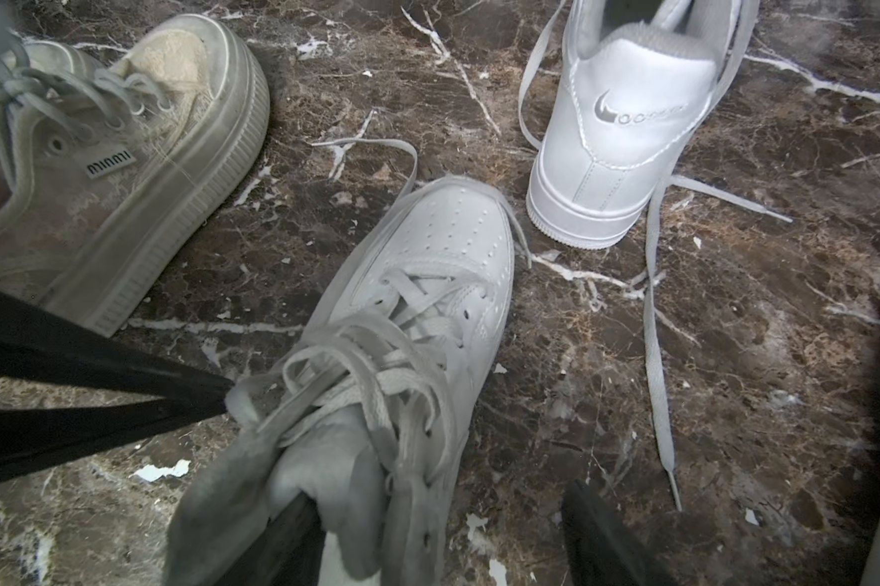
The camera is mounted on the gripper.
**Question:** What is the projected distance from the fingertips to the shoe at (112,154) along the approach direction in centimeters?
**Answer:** 14.7 cm or so.

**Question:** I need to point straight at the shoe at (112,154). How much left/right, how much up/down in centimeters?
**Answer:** 19.3 cm left and 7.5 cm up, then it's aligned.

